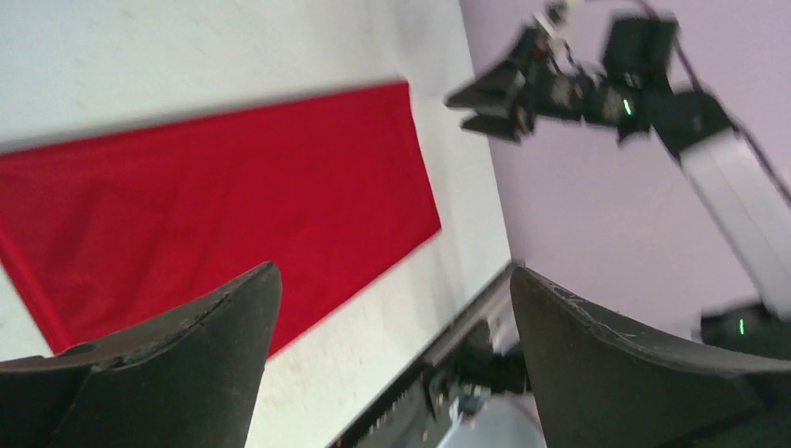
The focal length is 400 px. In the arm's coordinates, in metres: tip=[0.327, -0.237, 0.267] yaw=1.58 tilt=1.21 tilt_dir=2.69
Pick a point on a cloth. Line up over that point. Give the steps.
Cloth: pixel (149, 210)
Spot straight below the gripper: (146, 273)
Gap right in the image ≈ -0.002 m
Gap up in the image ≈ 0.050 m
Image right, in the arm's axes = (cos(yaw), sin(yaw)) = (cos(1.58), sin(1.58)) = (-0.009, 1.000)
Image up, in the arm's axes = (-sin(yaw), cos(yaw)) = (-1.000, -0.009)
Move = gap right · image right + gap up · image up = -0.002 · (-0.009, 1.000) + 0.050 · (-1.000, -0.009) = (-0.050, -0.002) m
Goal = tip + move = (0.327, -0.237) + (-0.050, -0.002) = (0.277, -0.239) m
Distance to move = √((-0.050)² + (-0.002)²) = 0.050 m
Lined up to begin with (within 0.02 m)? 0.050 ≥ 0.02, so no
